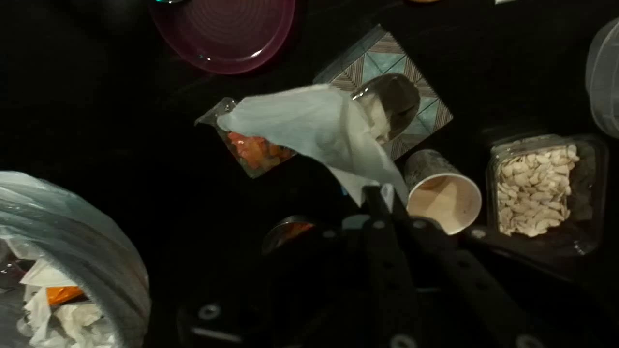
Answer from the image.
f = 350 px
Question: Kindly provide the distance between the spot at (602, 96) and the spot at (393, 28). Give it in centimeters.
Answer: 24.4

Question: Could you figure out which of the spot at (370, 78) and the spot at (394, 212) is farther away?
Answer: spot at (370, 78)

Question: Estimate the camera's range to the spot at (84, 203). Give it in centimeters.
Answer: 36.7

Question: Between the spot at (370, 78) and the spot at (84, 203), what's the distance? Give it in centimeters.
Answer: 31.9

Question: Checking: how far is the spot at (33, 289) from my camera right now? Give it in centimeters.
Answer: 41.1

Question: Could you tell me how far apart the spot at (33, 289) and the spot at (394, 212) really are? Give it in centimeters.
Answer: 46.1

